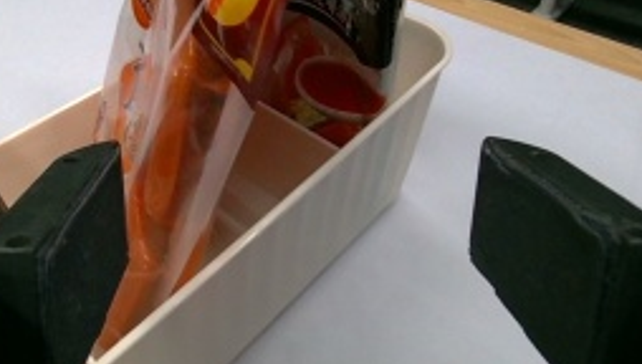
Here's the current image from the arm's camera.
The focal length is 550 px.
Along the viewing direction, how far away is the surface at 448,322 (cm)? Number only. 25.4
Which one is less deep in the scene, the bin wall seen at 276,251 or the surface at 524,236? surface at 524,236
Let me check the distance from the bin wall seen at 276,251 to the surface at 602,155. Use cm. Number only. 23.4
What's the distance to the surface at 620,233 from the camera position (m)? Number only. 0.071
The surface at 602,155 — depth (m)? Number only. 0.337
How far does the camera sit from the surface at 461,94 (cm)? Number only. 36.8
